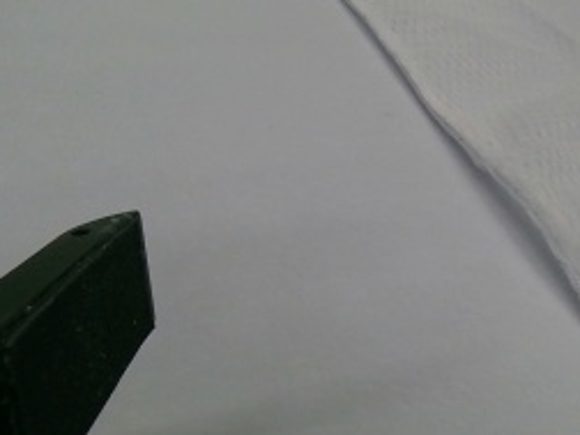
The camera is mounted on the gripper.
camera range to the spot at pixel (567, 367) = 154 millimeters
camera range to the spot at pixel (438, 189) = 203 millimeters
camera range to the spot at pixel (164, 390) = 141 millimeters
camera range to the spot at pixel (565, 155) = 224 millimeters
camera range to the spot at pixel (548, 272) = 180 millimeters
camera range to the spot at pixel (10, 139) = 199 millimeters
